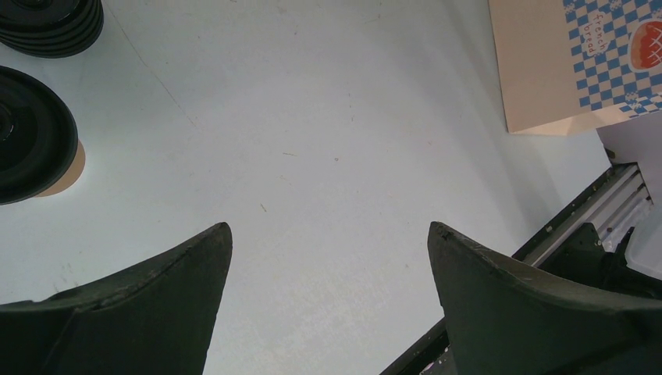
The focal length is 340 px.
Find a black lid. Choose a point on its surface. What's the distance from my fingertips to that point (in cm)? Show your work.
Where the fingertips would meet: pixel (329, 228), depth ≈ 14.9 cm
Black lid: pixel (27, 133), depth ≈ 20.4 cm
Ahead = object depth - fingertip depth = 20.4 - 14.9 = 5.5 cm
Right of the fingertips ≈ -18.6 cm
Down from the fingertips ≈ -5.2 cm
Total distance = √(ahead² + right² + down²) = √(5.5² + (-18.6)² + (-5.2)²) = 20.1 cm
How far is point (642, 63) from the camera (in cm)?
38.4
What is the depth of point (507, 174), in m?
0.52
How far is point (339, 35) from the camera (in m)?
0.43
